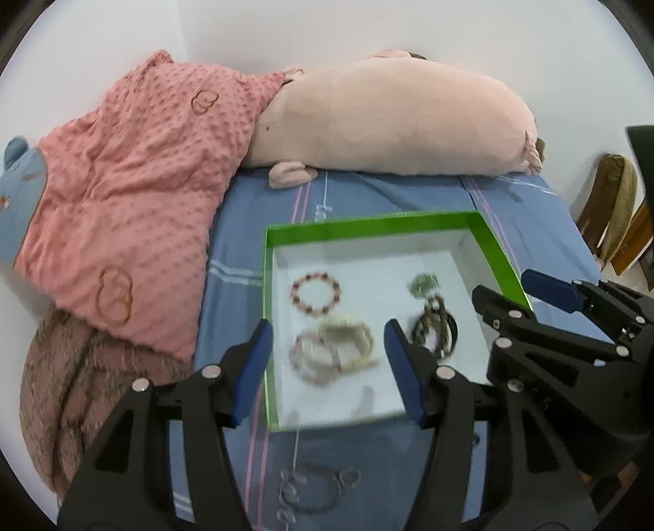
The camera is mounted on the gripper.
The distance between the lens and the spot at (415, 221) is 11.4 inches.
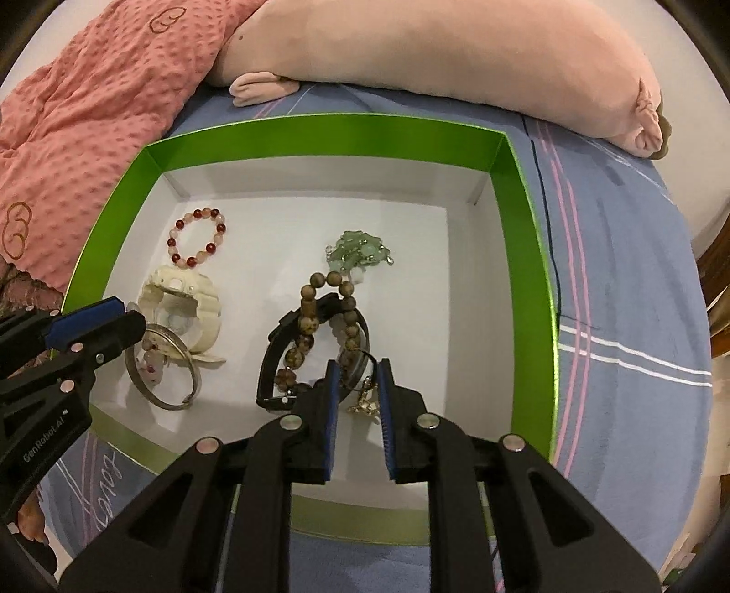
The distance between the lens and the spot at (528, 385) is 4.0 inches.
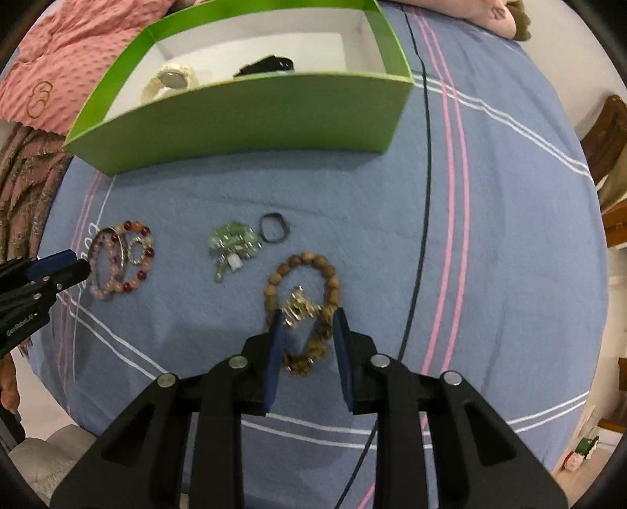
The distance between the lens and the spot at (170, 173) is 6.8 inches.
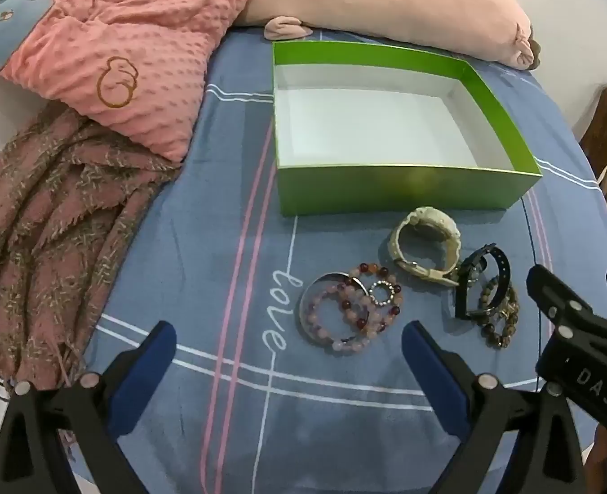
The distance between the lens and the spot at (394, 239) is 9.0 inches.
